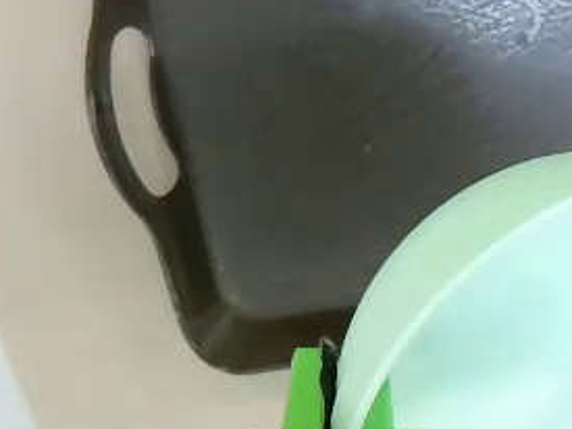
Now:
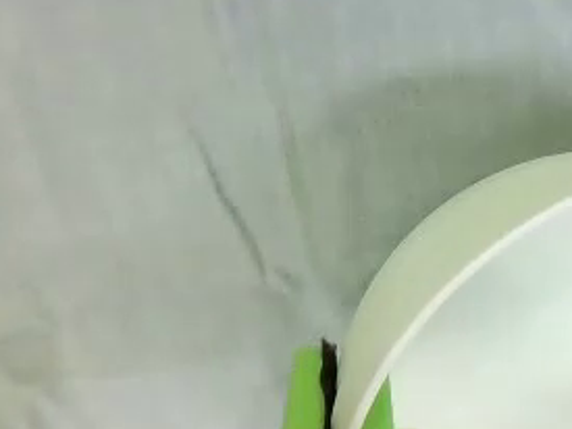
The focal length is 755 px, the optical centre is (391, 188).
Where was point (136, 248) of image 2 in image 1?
[240, 37]
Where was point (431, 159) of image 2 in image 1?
out of view
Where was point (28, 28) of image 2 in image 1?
out of view
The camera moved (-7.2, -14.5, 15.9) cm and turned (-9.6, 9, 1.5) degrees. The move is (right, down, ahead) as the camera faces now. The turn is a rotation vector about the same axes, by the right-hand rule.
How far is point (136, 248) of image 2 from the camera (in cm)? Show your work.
Same point in image 1: (240, 37)
Lens distortion: too large to triangulate
Estimated depth ≈ 17.2 cm
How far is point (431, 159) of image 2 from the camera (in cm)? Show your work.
Same point in image 1: out of view, so can't triangulate
Estimated depth ≈ 17.8 cm
